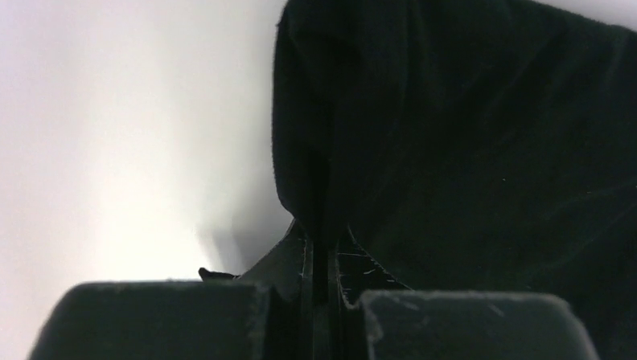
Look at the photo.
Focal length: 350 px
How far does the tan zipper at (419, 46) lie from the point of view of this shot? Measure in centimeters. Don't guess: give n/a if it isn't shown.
n/a
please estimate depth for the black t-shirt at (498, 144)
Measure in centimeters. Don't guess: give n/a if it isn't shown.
16.0 cm
